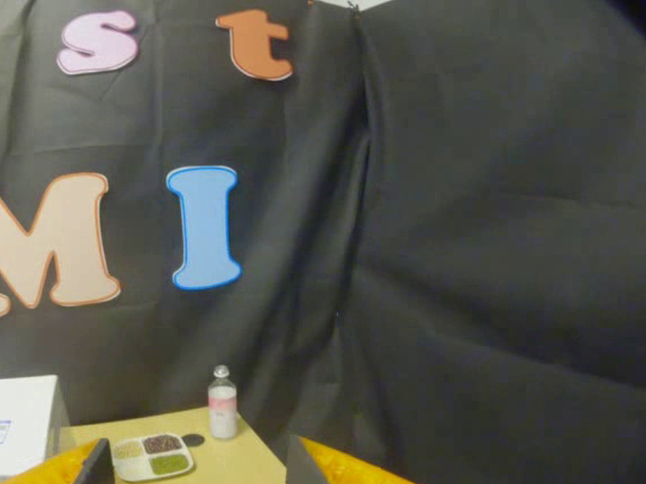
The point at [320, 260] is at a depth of 91 centimeters.
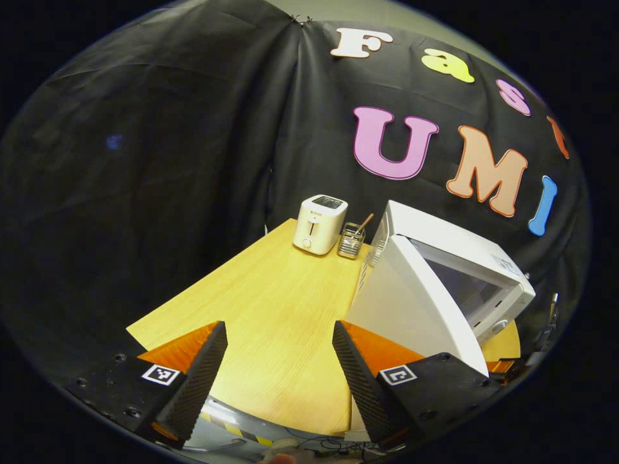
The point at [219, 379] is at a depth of 20 centimeters.
